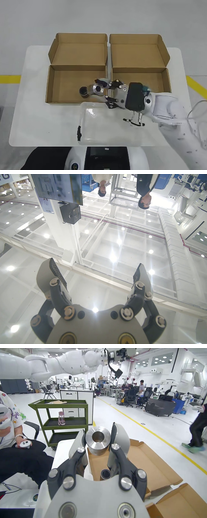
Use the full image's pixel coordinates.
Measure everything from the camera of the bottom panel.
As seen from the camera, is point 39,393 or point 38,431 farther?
point 39,393

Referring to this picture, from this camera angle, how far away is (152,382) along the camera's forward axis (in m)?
4.896

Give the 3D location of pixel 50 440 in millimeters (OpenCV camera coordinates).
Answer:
(-844, 186, 1261)

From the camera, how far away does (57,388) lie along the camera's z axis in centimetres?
481.6

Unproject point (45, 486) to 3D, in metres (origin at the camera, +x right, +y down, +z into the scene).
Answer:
(-0.216, 0.224, 0.285)

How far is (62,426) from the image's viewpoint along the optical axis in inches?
43.18

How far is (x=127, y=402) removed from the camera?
158.01 inches

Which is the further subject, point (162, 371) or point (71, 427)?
point (162, 371)

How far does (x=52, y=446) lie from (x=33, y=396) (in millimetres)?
4885

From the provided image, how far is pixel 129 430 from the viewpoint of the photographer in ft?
6.346

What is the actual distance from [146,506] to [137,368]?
766.0cm

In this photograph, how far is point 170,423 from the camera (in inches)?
96.14

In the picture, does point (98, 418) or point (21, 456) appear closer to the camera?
point (21, 456)

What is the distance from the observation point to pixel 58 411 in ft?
8.946

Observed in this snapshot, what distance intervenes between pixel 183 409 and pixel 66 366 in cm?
503.8

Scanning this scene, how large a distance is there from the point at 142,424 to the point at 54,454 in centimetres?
226.4

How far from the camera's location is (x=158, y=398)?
3016mm
